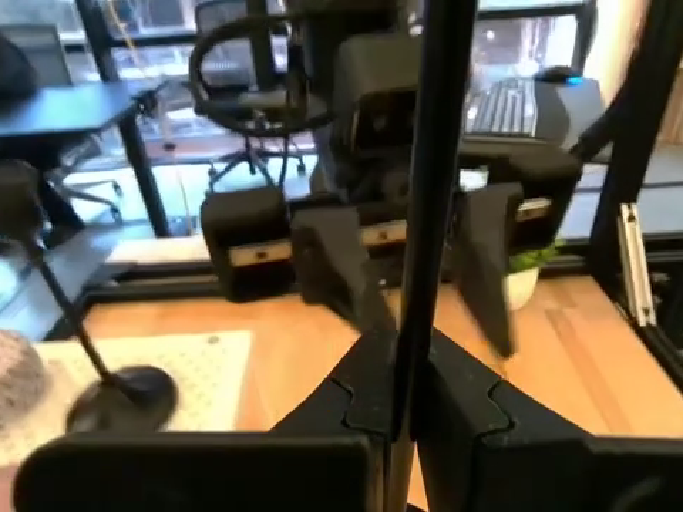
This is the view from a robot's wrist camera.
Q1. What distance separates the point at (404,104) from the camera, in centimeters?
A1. 20.2 cm

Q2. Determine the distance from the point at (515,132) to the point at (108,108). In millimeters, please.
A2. 1736 mm

